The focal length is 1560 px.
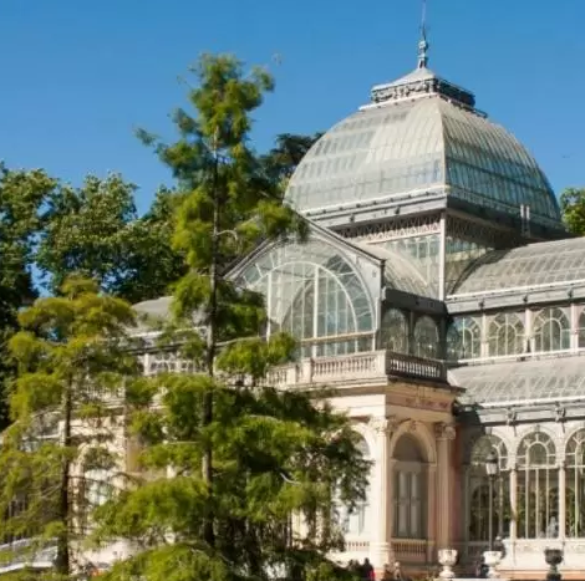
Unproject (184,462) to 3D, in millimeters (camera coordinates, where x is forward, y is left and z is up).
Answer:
(30613, 2103, -3358)

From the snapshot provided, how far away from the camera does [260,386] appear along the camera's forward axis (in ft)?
105

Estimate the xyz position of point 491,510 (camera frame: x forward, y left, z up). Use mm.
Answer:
(43367, -5571, -6186)

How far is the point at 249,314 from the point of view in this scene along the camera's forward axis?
3219cm

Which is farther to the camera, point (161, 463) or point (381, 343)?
point (381, 343)

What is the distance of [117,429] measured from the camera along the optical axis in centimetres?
3951

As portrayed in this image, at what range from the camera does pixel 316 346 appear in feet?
153

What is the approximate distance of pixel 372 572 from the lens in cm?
3820

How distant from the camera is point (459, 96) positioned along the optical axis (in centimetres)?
5537

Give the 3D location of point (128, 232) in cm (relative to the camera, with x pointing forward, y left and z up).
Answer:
(6319, 645, 228)

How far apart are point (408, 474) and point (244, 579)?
46.5 ft

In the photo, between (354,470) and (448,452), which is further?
(448,452)

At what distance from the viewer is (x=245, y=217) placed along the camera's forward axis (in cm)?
3259

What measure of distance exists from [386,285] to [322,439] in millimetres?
15104

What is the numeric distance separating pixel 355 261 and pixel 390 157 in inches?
259

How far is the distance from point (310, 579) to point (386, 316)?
15646 millimetres

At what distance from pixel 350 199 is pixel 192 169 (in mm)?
20187

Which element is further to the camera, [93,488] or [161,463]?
[93,488]

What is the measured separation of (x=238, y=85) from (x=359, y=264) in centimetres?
1459

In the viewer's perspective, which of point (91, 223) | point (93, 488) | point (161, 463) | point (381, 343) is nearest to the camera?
point (161, 463)

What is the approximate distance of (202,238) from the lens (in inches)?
1250

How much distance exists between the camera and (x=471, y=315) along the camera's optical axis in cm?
4760

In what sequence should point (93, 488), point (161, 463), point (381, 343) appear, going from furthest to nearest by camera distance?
point (381, 343) → point (93, 488) → point (161, 463)
